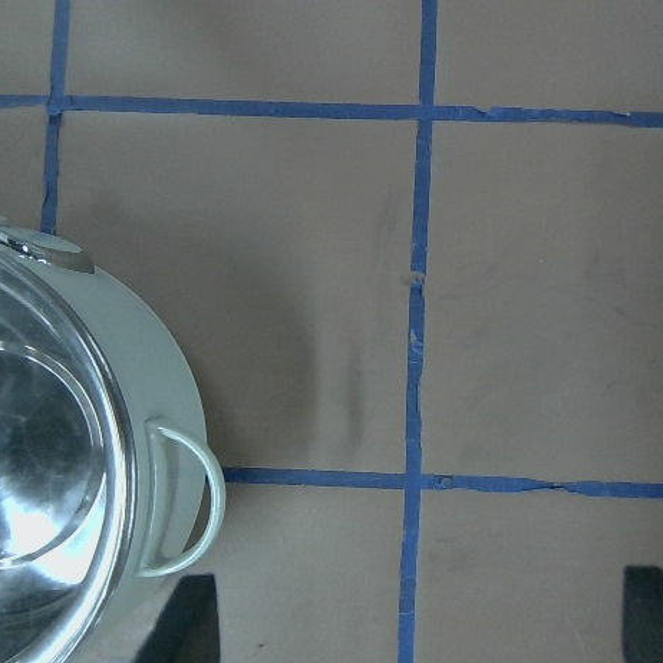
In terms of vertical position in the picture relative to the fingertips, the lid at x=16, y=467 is further up.
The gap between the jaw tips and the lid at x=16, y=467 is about 12 inches.
